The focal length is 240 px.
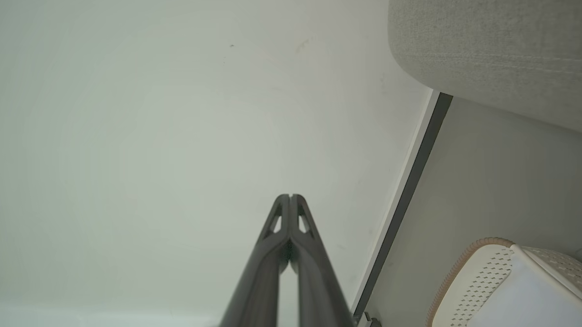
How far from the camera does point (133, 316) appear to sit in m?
0.918

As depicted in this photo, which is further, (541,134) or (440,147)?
(440,147)

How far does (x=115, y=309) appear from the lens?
2.936 feet

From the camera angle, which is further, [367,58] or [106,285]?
[106,285]

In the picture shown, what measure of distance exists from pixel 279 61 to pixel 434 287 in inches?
29.59

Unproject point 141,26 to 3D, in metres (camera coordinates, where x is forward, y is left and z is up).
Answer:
(0.554, 0.339, 0.312)

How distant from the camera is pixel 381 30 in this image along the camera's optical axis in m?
0.584

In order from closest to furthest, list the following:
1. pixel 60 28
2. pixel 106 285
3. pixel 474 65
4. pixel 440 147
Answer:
pixel 474 65
pixel 60 28
pixel 440 147
pixel 106 285

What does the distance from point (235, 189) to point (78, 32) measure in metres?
0.526

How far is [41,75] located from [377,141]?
2.884ft

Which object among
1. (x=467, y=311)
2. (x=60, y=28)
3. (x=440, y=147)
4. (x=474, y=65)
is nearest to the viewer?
(x=474, y=65)

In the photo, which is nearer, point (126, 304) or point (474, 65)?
point (474, 65)

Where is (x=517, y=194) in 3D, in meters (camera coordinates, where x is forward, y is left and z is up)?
(0.458, -0.462, -0.060)

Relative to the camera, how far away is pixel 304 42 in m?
0.588

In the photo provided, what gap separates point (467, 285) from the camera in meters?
0.390

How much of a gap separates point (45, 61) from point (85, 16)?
0.499ft

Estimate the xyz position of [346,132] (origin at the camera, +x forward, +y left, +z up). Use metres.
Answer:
(0.676, -0.155, 0.088)

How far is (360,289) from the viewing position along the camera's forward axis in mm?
918

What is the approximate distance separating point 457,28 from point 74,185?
93.8 centimetres

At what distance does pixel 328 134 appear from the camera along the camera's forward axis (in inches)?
26.59

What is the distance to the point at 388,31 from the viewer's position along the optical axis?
0.373 m

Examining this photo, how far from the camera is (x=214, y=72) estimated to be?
0.603m

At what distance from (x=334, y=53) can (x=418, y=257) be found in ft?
2.169
